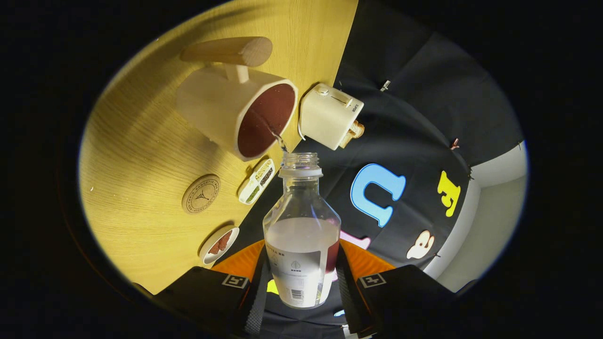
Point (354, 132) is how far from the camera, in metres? 0.428 m
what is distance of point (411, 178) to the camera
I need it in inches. 29.5 in
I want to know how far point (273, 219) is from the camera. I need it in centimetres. 10.5 cm
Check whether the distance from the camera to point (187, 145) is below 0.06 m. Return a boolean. false
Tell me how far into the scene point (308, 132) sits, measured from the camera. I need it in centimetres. 48.8 cm
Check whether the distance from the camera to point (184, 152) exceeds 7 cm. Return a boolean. true
